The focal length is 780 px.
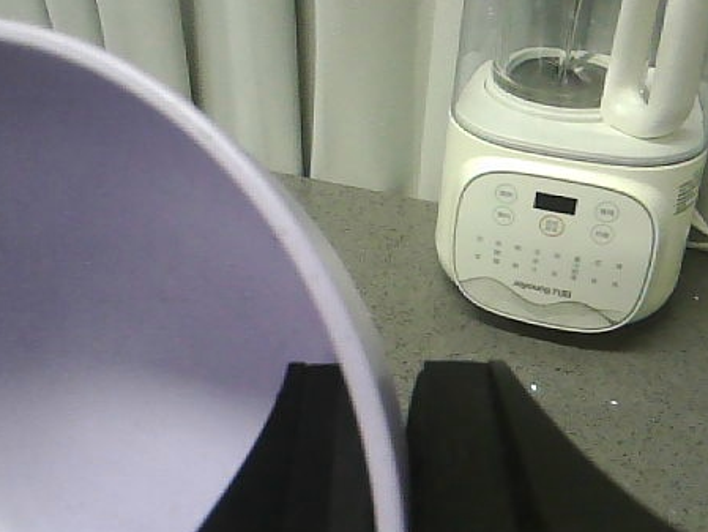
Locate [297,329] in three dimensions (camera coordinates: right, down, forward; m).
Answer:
(-0.010, 0.011, 0.138)

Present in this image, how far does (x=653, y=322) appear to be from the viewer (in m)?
0.65

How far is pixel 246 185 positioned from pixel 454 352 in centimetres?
53.9

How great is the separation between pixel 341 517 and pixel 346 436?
0.044ft

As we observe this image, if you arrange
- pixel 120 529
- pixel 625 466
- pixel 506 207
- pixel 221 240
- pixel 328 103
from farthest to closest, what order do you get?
pixel 328 103 > pixel 506 207 > pixel 625 466 > pixel 120 529 > pixel 221 240

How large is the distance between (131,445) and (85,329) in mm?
25

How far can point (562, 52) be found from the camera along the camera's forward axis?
0.58 m

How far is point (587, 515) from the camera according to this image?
76 millimetres

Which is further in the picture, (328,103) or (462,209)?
(328,103)

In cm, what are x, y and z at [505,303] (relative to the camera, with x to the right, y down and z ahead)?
(12.1, 3.0, 61.9)

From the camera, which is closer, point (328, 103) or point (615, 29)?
point (615, 29)

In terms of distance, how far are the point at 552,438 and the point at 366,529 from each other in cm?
2.6

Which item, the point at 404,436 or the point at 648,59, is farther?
the point at 648,59

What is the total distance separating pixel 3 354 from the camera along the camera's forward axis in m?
0.17

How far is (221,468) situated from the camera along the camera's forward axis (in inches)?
6.14

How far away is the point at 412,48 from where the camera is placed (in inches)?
29.77

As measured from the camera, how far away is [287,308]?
0.452 feet

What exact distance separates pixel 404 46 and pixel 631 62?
264 mm

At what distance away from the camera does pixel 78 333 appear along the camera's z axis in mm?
164

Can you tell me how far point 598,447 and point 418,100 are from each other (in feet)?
1.28

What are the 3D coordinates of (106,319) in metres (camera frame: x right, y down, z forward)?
(-0.049, 0.010, 0.161)

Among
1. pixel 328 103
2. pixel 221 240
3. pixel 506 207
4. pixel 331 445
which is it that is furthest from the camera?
pixel 328 103

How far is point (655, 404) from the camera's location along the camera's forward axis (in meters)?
0.57
